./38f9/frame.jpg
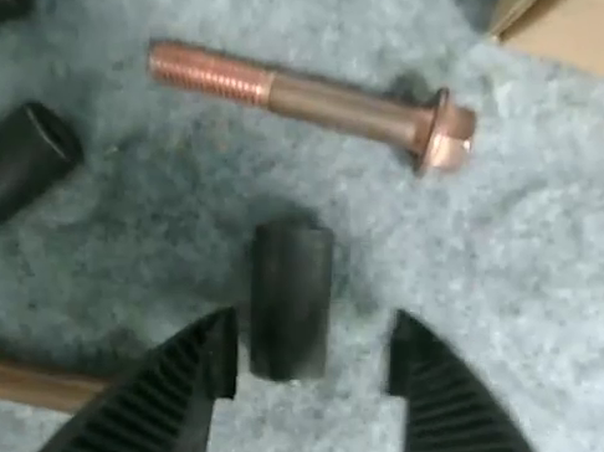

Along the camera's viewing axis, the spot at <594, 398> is 132 mm out.
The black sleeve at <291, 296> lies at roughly 120 mm from the camera.
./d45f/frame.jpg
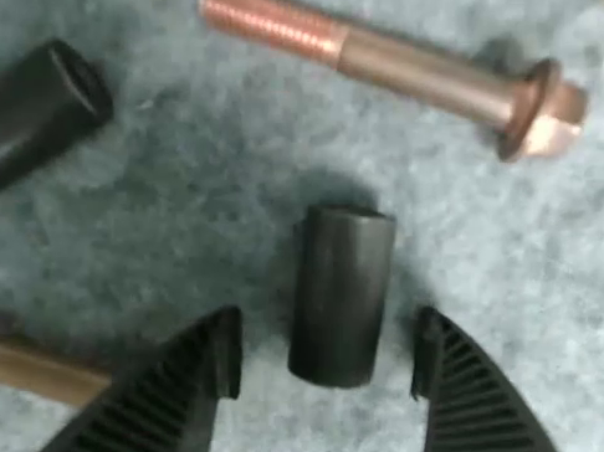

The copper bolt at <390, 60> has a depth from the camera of 103 mm.
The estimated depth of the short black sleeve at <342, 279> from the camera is 104 mm.
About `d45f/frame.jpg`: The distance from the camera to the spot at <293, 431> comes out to 120 mm.
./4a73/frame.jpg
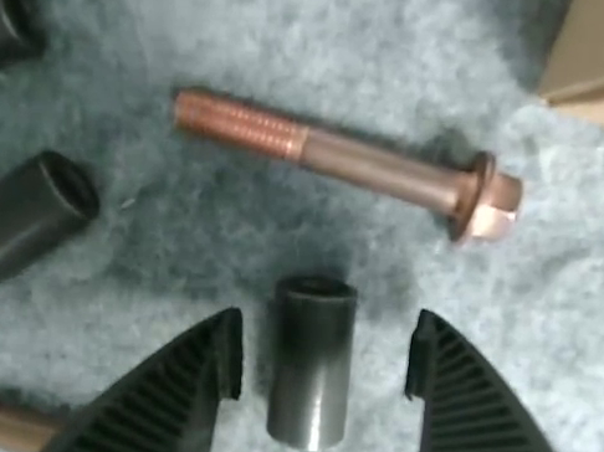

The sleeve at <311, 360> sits 116 mm from the camera.
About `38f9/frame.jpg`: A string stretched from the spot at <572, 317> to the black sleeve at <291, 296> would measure 65 mm.
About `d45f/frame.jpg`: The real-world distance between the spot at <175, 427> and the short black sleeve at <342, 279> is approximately 39 mm.
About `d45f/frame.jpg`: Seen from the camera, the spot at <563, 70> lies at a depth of 111 mm.
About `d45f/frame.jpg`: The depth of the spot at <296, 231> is 114 mm.
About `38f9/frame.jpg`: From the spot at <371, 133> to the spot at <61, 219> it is 75 mm.
